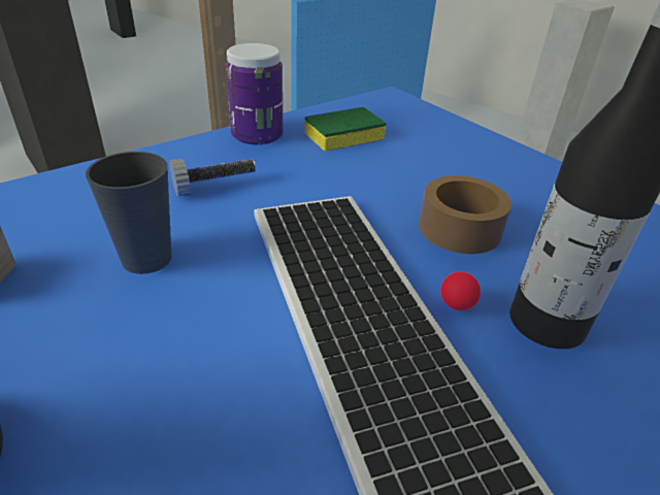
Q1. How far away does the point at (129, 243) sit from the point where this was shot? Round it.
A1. About 52cm

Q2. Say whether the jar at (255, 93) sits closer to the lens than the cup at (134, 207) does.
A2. No

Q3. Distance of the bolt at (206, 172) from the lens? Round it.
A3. About 67cm

